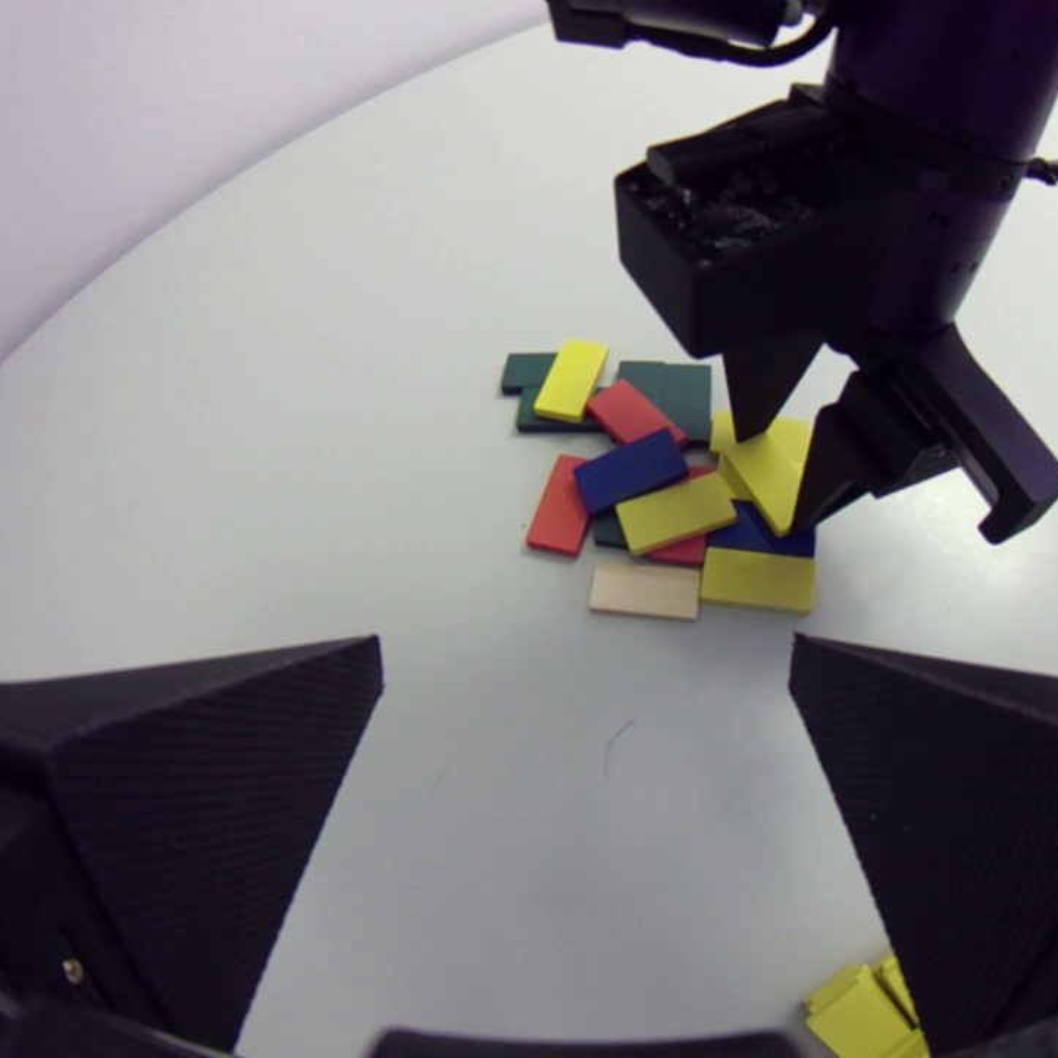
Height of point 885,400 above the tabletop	9.1 cm
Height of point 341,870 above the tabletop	0.0 cm
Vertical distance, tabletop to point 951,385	10.5 cm
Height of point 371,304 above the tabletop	0.0 cm
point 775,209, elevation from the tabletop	14.8 cm
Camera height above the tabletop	23.3 cm
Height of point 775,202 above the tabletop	14.8 cm
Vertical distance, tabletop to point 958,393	10.5 cm
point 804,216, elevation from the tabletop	14.8 cm
